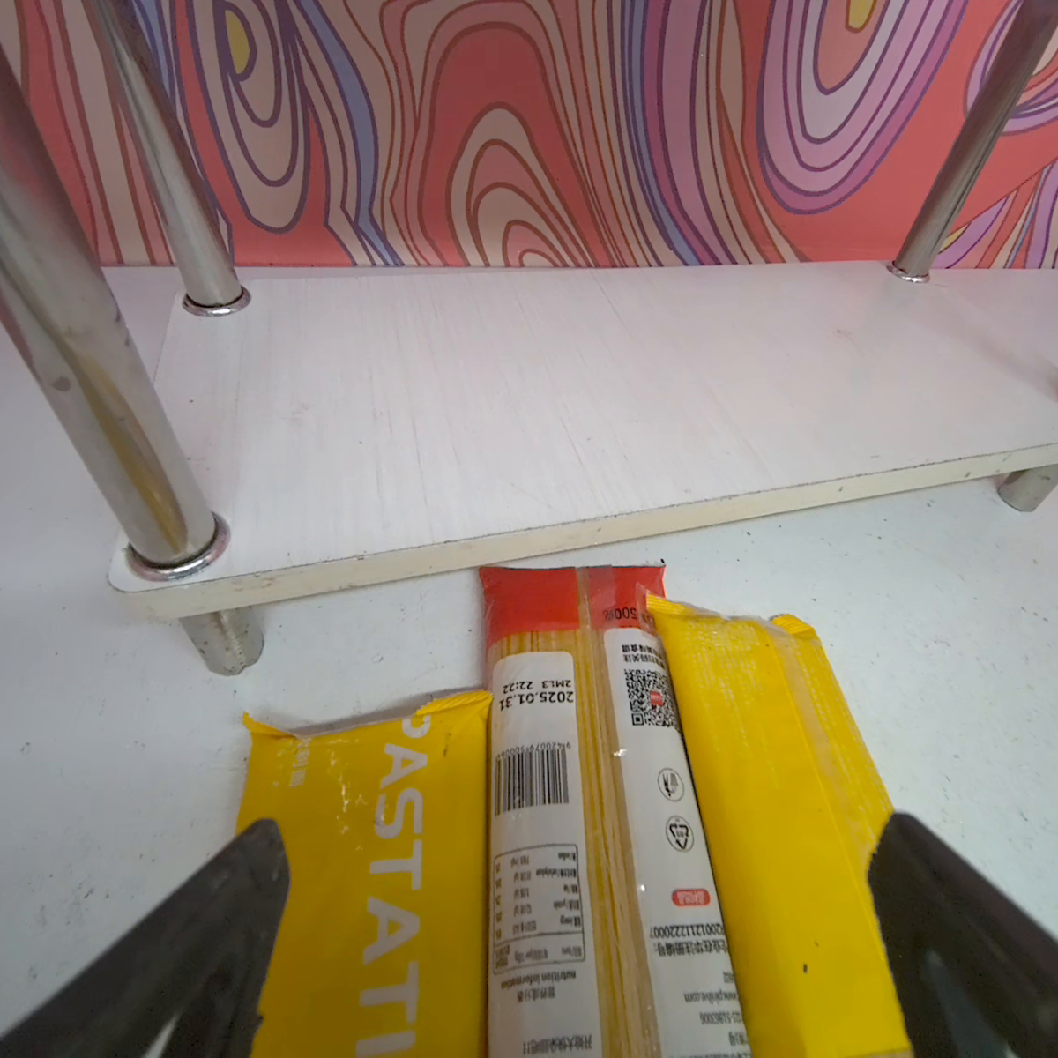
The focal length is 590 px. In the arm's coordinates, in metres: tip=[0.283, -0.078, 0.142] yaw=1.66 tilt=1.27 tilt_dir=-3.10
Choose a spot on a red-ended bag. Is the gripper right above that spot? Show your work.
Red-ended bag: pixel (576, 778)
Going straight down, the gripper lands at: (524, 997)
Error right in the picture ~ 0.015 m
Error up in the picture ~ 0.058 m
Picture right, in the arm's axes = (cos(yaw), sin(yaw)) = (cos(1.66), sin(1.66)) = (-0.089, 0.996)
Picture up, in the arm's axes = (-sin(yaw), cos(yaw)) = (-0.996, -0.089)
Move = error right * picture right + error up * picture up = 0.015 * (-0.089, 0.996) + 0.058 * (-0.996, -0.089) = (-0.059, 0.010) m
Target = tip + move = (0.283, -0.078) + (-0.059, 0.010) = (0.224, -0.068) m
Distance to move = sqrt((-0.059)**2 + 0.010**2) = 0.060 m
Lined up (within 0.02 m)? 0.060 >= 0.02, so no
